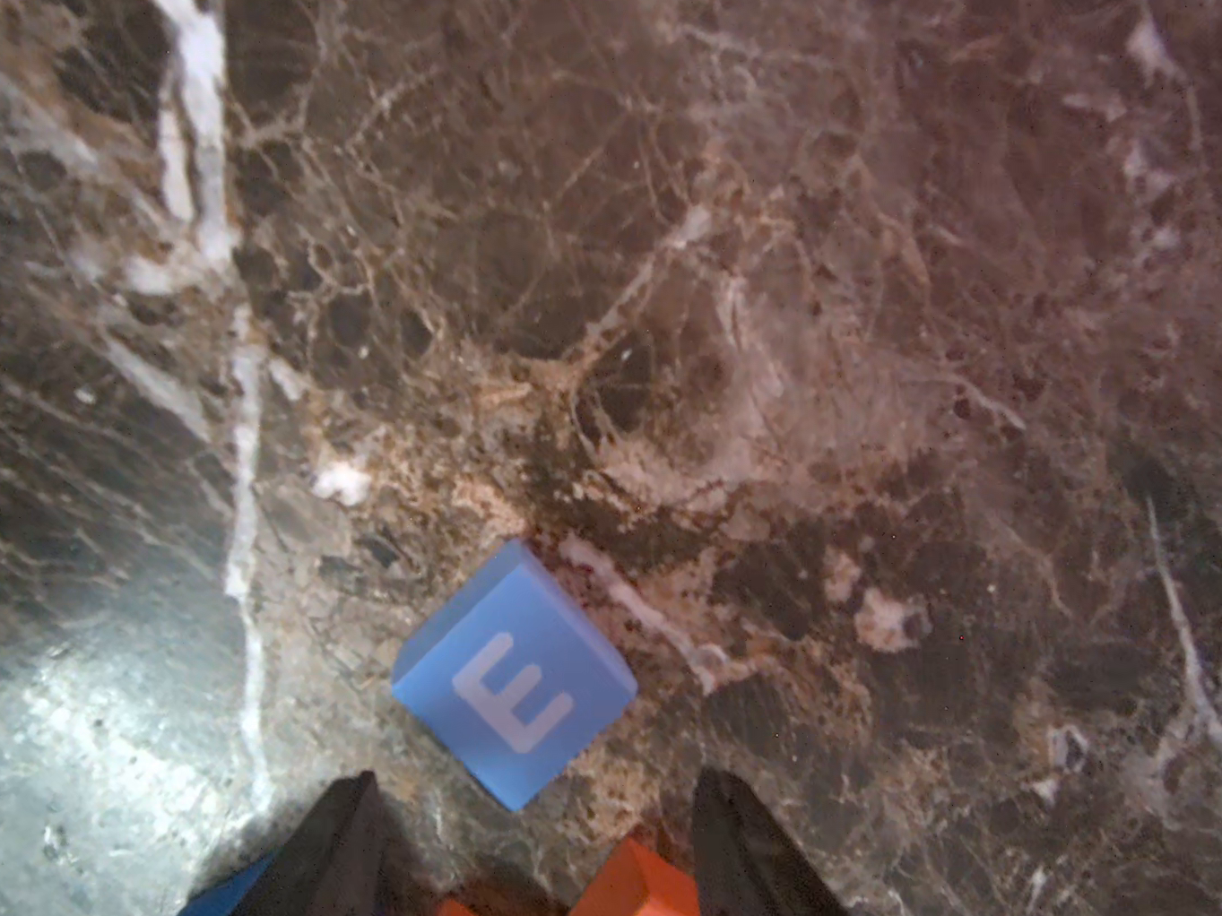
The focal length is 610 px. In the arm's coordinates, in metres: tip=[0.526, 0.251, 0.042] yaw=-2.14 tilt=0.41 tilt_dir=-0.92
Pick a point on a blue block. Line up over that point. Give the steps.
Blue block: at (508, 670)
Spot straight below the gripper: (524, 787)
Gap right in the image ≈ -0.002 m
Gap up in the image ≈ 0.020 m
Image right, in the arm's axes = (cos(yaw), sin(yaw)) = (cos(-2.14), sin(-2.14)) = (-0.539, -0.842)
Image up, in the arm's axes = (-sin(yaw), cos(yaw)) = (0.842, -0.539)
Move = gap right · image right + gap up · image up = -0.002 · (-0.539, -0.842) + 0.020 · (0.842, -0.539) = (0.018, -0.009) m
Goal = tip + move = (0.526, 0.251) + (0.018, -0.009) = (0.544, 0.242) m
Distance to move = √(0.018² + (-0.009)²) = 0.02012 m
Lined up before the move (within 0.02 m)? 0.02012 ≥ 0.02, so no
